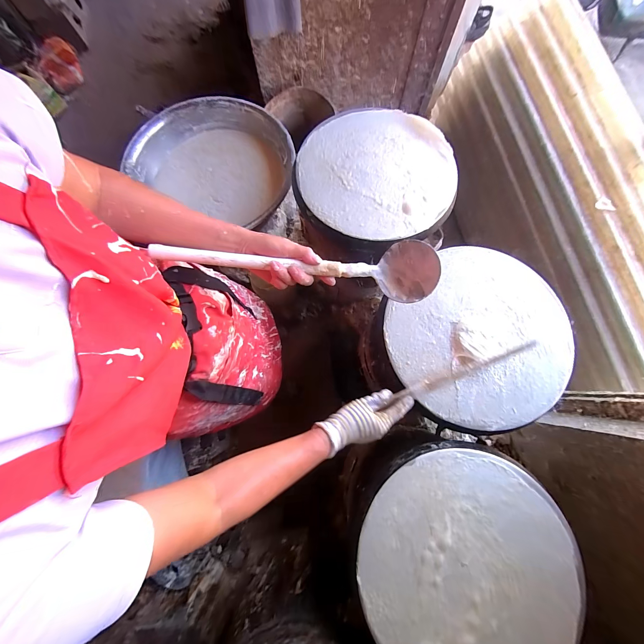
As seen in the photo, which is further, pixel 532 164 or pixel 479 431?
pixel 532 164

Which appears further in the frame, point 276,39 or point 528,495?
point 276,39

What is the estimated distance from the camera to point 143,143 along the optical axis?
3.043 ft

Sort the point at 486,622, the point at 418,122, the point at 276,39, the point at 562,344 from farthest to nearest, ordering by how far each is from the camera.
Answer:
the point at 276,39, the point at 418,122, the point at 562,344, the point at 486,622

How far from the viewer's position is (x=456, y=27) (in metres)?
1.184

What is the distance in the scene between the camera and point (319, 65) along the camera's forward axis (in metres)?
1.173

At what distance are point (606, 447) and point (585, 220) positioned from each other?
802 millimetres

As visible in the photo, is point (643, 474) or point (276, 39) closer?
point (643, 474)

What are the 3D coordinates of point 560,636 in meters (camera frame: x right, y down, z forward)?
(0.374, 0.493, 0.439)

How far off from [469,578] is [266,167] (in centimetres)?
115.2

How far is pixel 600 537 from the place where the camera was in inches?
28.00

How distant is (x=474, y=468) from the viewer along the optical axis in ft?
1.636

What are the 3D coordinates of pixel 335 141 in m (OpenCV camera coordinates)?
(0.034, -0.448, 0.695)

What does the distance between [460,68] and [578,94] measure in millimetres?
627

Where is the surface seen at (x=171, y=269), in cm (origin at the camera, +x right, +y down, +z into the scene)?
(-22.6, -7.8, 41.9)

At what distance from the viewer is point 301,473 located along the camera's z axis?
418mm

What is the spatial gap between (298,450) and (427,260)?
0.343m

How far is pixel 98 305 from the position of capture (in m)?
0.237

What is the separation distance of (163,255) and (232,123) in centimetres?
85.5

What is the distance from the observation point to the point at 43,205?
0.207 meters

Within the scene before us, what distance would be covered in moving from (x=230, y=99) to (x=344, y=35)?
0.572m

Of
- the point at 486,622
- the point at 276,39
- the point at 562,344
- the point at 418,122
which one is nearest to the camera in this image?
the point at 486,622

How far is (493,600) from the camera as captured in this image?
446 mm
